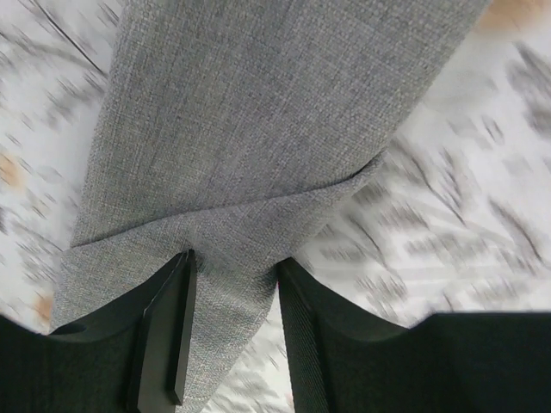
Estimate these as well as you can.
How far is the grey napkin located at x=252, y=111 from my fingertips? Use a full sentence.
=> Measured from the fingertips, the grey napkin located at x=252, y=111 is 2.3 in away.
